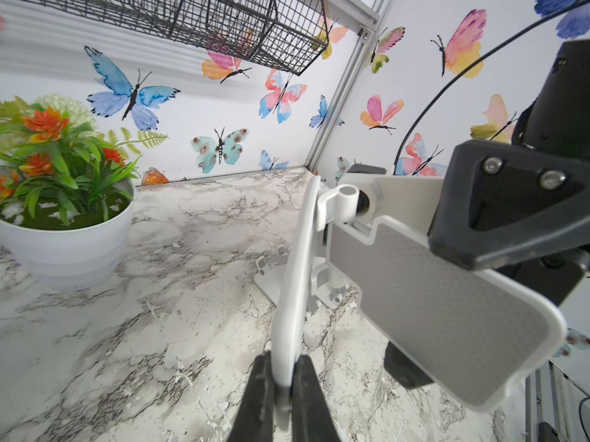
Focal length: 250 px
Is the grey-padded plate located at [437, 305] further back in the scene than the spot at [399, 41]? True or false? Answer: False
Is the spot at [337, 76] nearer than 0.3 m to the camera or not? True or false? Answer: False
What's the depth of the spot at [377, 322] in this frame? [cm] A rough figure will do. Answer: 11 cm or so.
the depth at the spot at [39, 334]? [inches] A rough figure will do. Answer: That's 10 in.
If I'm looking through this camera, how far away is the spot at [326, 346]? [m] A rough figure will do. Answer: Maybe 0.39 m.
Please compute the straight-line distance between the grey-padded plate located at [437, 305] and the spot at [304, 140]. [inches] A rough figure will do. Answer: It comes to 30 in.
